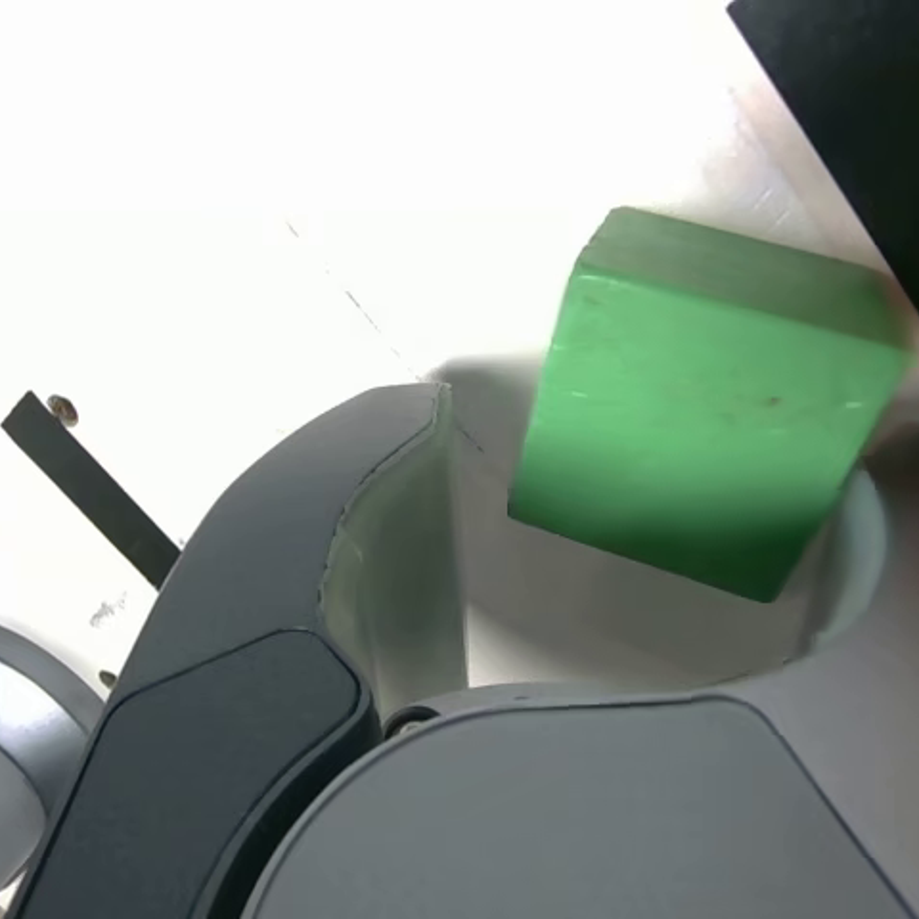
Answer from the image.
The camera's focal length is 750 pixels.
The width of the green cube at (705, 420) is 4.1 centimeters.
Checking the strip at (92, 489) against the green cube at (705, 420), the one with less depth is the green cube.
